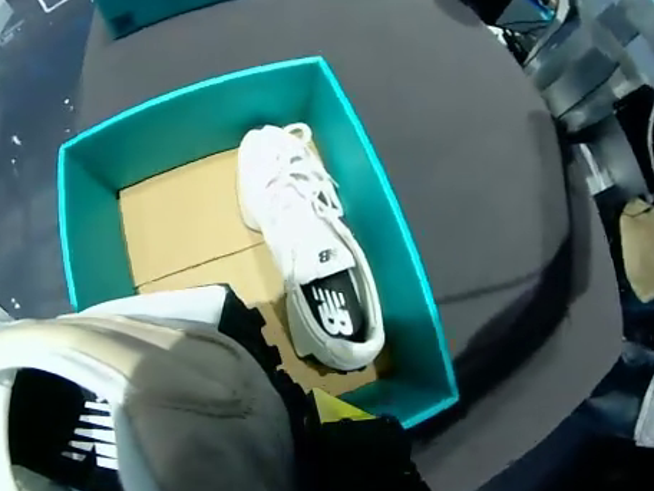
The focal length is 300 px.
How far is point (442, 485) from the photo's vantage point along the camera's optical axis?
1.092ft

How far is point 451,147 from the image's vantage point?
1.471 feet

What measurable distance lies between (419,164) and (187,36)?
1.588ft

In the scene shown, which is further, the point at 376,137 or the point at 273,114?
the point at 376,137

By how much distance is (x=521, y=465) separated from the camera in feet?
1.166

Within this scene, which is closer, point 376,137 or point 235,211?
point 235,211

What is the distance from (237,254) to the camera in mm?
359

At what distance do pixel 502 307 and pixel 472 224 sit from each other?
13.4 cm

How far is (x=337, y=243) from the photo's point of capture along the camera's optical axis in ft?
0.901

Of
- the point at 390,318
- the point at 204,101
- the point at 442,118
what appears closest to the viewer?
the point at 204,101

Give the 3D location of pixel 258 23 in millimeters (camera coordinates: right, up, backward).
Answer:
(-115, 434, -461)

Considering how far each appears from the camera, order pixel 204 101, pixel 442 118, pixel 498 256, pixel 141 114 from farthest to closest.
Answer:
pixel 442 118
pixel 498 256
pixel 204 101
pixel 141 114

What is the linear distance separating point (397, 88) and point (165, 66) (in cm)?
40.2

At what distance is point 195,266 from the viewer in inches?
13.70

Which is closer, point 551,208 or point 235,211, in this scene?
point 235,211

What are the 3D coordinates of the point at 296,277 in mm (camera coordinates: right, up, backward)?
(-27, -28, -260)

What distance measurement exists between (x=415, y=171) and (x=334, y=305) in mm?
239

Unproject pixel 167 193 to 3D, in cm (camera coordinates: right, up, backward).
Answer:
(-21.0, 7.5, -36.2)

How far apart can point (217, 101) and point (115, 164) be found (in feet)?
0.489

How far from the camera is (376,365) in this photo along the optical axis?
35.3 centimetres

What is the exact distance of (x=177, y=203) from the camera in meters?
0.361

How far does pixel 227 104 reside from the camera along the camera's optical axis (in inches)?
11.83

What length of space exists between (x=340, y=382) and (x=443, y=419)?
171 millimetres
